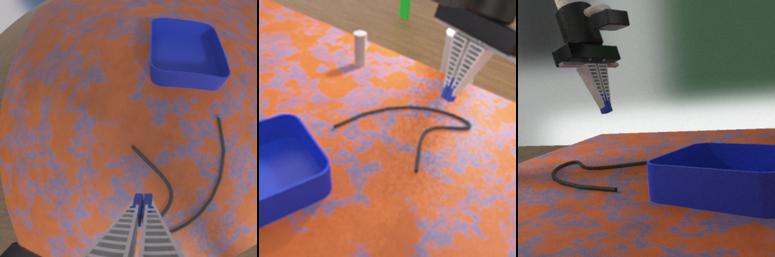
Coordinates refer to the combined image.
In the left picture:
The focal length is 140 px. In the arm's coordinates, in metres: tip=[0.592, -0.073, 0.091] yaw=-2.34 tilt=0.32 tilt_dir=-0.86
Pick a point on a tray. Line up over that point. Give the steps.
Tray: pixel (186, 55)
Where the gripper would land: (146, 185)
Error right in the picture ≈ 0.082 m
Error up in the picture ≈ 0.240 m
Picture right, in the arm's axes = (cos(yaw), sin(yaw)) = (cos(-2.34), sin(-2.34)) = (-0.696, -0.718)
Picture up, in the arm's axes = (-sin(yaw), cos(yaw)) = (0.718, -0.696)
Move = error right × picture right + error up × picture up = 0.082 × (-0.696, -0.718) + 0.240 × (0.718, -0.696) = (0.115, -0.226) m
New position = tip + move = (0.592, -0.073) + (0.115, -0.226) = (0.707, -0.299) m
Distance to move = √(0.115² + (-0.226)²) = 0.254 m
Already lined up (within 0.02 m)? 0.254 ≥ 0.02, so no
